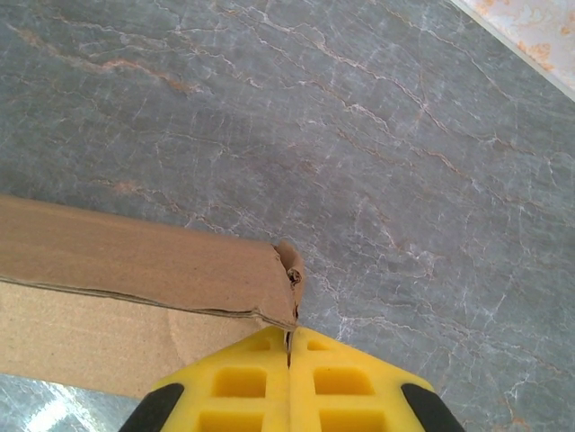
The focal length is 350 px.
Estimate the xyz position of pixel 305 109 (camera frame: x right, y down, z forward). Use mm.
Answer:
(13, -91, 309)

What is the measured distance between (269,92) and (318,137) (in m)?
0.06

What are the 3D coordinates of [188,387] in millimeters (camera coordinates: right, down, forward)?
(-18, 31, 63)

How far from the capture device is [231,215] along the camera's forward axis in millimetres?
287

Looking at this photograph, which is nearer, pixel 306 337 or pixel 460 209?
pixel 306 337

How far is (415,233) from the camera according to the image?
0.961ft

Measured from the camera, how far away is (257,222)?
0.29m

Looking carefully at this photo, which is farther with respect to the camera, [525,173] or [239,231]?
[525,173]

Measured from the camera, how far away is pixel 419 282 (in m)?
0.28

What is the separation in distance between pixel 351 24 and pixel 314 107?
0.09m

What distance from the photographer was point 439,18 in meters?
0.34

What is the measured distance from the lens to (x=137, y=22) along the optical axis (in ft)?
1.04

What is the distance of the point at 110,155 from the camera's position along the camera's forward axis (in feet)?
0.95

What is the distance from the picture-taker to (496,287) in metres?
0.29

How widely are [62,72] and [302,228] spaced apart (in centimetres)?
24.9

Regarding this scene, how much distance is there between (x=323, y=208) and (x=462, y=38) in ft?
0.71

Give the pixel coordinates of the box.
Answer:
(135, 256)

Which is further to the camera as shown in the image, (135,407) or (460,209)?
(460,209)
